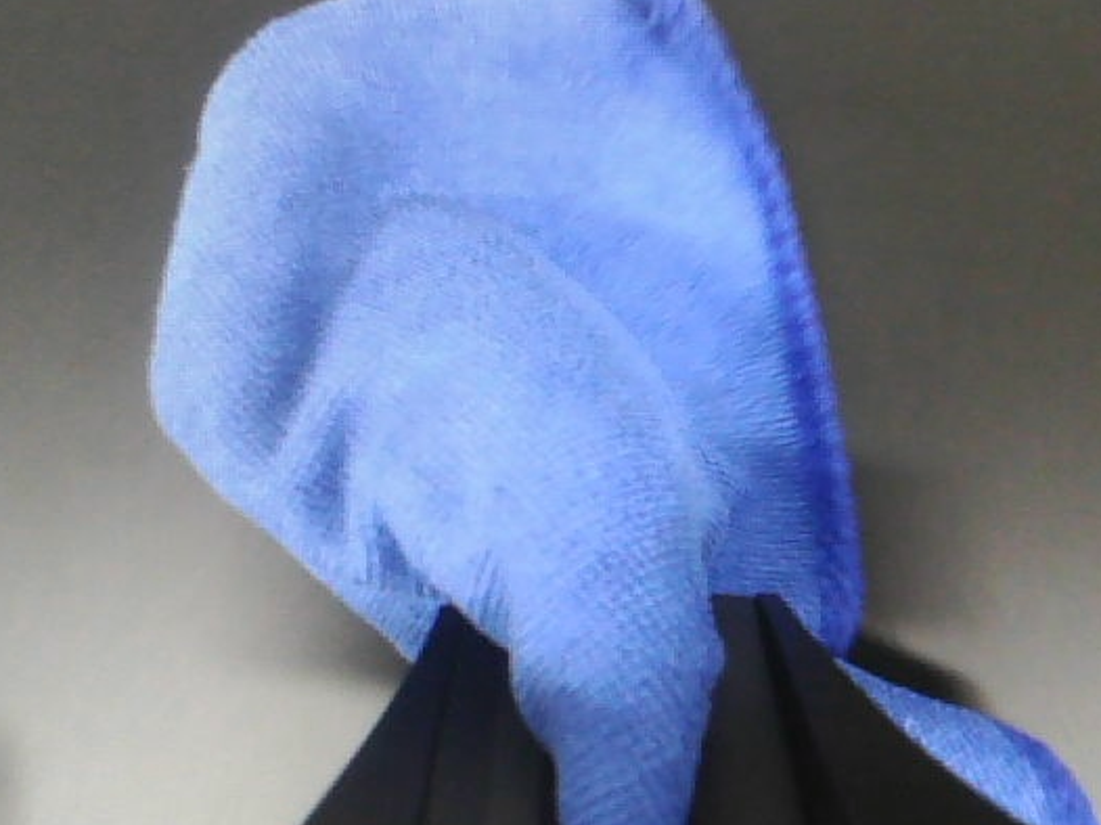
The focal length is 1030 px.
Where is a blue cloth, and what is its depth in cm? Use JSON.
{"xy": [492, 336], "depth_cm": 11.7}
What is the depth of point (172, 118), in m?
0.169
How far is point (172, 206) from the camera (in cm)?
16.8
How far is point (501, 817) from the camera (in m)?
0.081
